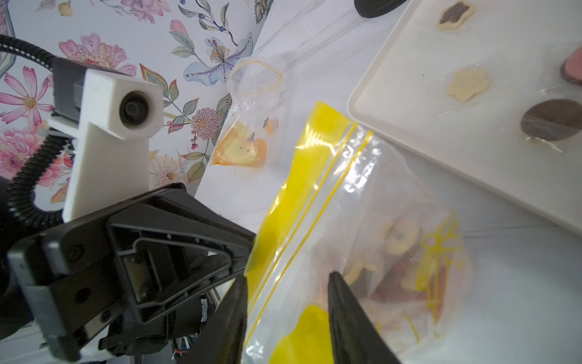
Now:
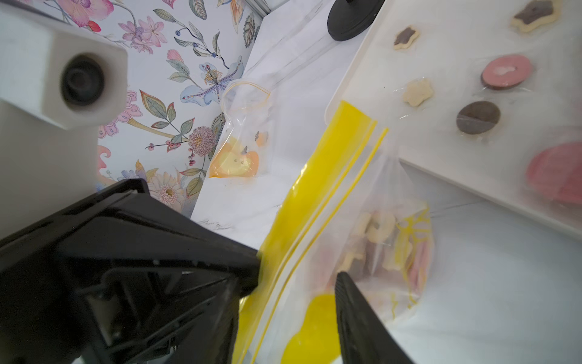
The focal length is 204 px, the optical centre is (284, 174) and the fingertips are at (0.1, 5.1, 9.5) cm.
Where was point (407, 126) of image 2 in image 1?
[451, 125]
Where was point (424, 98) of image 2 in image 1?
[476, 91]
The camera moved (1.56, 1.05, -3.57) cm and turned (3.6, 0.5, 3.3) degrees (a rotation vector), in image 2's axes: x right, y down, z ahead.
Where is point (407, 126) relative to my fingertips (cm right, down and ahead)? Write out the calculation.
Same point in image 1: (451, 125)
Lens distortion: small
With the camera's turn undone = (451, 125) rotated by (-3.6, -0.5, -3.3) degrees = (443, 129)
Disparity in x = 443 - 407 = 36 px
Pixels from centre = 443 - 284 = 159 px
Depth = (focal length * move right - pixels from centre * move ahead) / disparity = (204 * 1.56 - 159 * (-3.57)) / 36 = (318.24 - (-567.63)) / 36 = 885.87 / 36 = 24.6 cm
Right of the camera: about 14.9 cm
Down from the camera: about -5.4 cm
From the fingertips = (right, down, depth) - fingertips = (14.9, -5.4, 24.6) - (0.1, 5.1, 9.5) = (14.8, -10.5, 15.1) cm
Would the fingertips close on that exact spot? no
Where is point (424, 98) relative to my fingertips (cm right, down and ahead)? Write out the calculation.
Same point in image 1: (476, 91)
Lens distortion: small
With the camera's turn undone = (476, 91) rotated by (-3.6, -0.5, -3.3) degrees = (463, 96)
Disparity in x = 463 - 424 = 39 px
Pixels from centre = 463 - 284 = 179 px
Depth = (focal length * move right - pixels from centre * move ahead) / disparity = (204 * 1.56 - 179 * (-3.57)) / 39 = (318.24 - (-639.03)) / 39 = 957.27 / 39 = 24.5 cm
Right of the camera: about 16.9 cm
Down from the camera: about -8.5 cm
From the fingertips = (right, down, depth) - fingertips = (16.9, -8.5, 24.5) - (0.1, 5.1, 9.5) = (16.8, -13.6, 15.0) cm
Would the fingertips close on that exact spot? no
